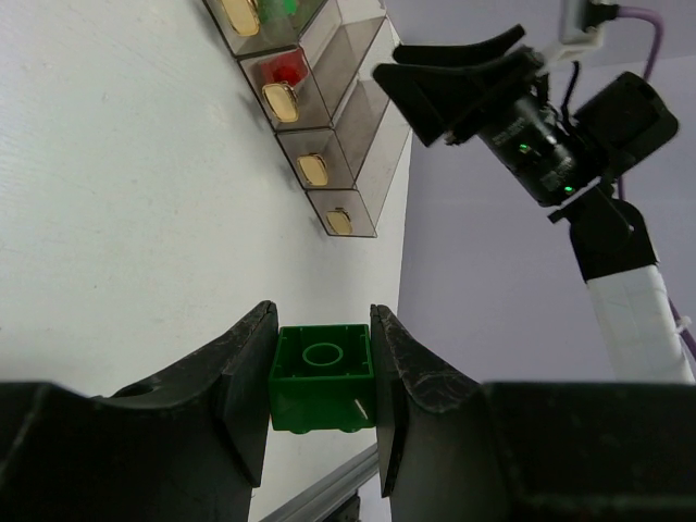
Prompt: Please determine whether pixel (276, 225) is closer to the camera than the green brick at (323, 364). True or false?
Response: false

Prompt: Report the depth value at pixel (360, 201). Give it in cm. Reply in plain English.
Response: The camera is separated from pixel (360, 201) by 46.7 cm.

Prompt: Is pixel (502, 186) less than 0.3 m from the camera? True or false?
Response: false

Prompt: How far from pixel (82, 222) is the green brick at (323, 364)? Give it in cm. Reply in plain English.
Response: The distance from the green brick at (323, 364) to pixel (82, 222) is 20.6 cm.

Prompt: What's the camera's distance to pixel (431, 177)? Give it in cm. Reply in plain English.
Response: The range from the camera to pixel (431, 177) is 85.3 cm.

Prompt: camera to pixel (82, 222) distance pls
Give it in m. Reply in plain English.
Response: From the lens, pixel (82, 222) is about 0.260 m away.

